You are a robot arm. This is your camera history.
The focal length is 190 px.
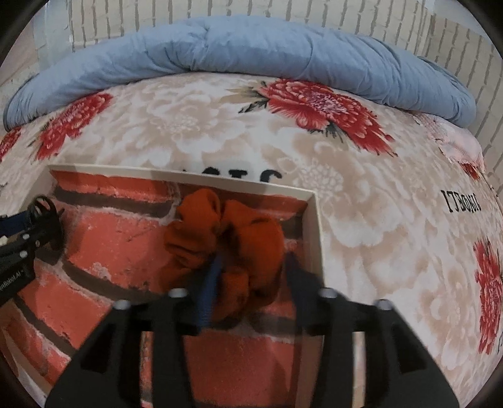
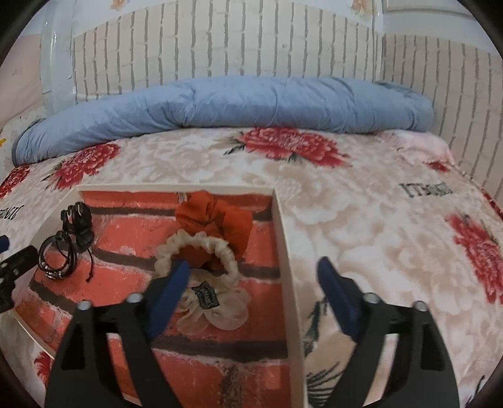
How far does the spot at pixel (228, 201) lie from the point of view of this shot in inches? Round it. 10
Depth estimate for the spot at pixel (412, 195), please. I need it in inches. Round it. 12
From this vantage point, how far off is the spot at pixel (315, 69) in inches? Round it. 32
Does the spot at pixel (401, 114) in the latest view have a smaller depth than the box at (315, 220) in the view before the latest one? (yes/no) No.
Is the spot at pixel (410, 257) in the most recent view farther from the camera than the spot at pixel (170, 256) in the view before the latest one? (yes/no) Yes.
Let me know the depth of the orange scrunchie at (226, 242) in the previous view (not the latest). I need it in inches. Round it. 5
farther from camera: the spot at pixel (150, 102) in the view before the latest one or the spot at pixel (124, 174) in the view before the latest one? spot at pixel (150, 102) in the view before the latest one
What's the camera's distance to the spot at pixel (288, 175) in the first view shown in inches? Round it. 8
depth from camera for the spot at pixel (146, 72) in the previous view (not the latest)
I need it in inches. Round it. 13
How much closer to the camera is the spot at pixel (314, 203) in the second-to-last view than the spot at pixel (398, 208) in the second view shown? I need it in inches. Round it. 5
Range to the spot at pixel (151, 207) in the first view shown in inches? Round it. 6
